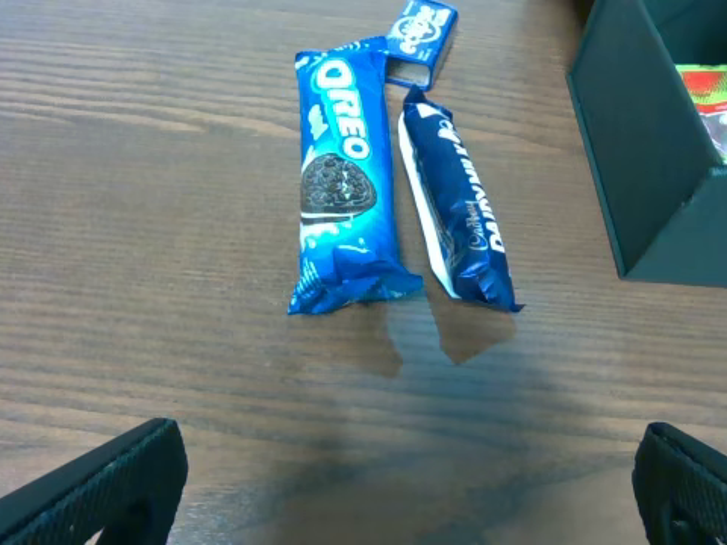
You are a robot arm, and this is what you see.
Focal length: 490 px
range to the spot at pixel (403, 332) (cm):
22.5
the spot at pixel (88, 516) depth (cm):
7.2
sensor-to-spot at pixel (579, 445) distance (cm):
19.6
estimated depth of the spot at pixel (220, 467) (cm):
19.3
